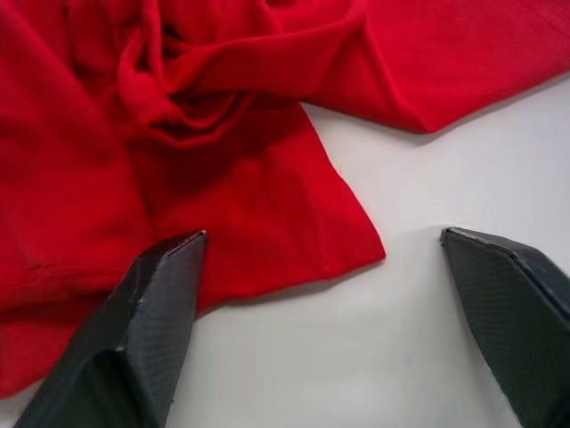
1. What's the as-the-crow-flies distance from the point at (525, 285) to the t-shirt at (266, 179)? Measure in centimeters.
7.3
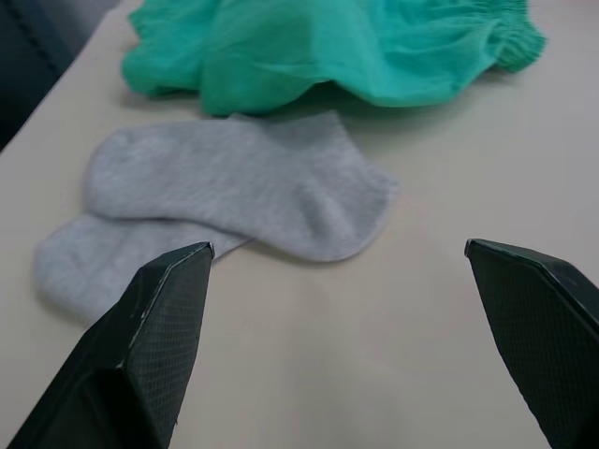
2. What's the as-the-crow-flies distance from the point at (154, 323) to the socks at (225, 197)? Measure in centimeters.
13.4
